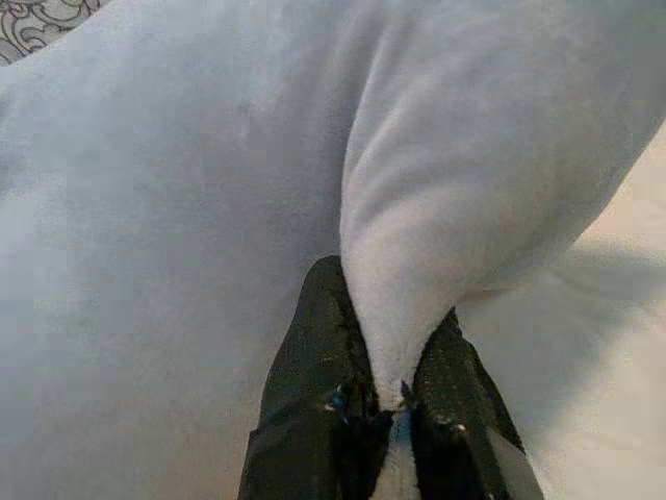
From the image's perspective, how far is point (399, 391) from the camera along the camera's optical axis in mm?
66

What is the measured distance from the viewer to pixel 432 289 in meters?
0.068

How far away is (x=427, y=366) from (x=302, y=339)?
19mm

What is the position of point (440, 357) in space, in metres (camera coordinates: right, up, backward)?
(0.017, -0.017, -0.065)

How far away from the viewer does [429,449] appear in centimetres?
6.0

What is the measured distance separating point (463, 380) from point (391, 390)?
0.47 inches

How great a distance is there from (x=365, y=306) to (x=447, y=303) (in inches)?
0.52

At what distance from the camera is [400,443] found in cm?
6.5

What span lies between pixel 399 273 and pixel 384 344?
1.2cm

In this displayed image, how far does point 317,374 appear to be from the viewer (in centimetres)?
6.1

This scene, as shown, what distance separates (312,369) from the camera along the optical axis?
0.061 meters

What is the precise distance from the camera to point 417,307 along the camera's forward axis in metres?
0.068

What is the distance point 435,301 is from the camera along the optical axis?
0.068 m

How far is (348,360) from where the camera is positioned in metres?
0.062

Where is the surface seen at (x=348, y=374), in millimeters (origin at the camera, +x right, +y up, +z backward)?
(2, -18, -61)

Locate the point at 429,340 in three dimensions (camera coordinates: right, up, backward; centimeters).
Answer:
(1.5, -1.5, -6.6)
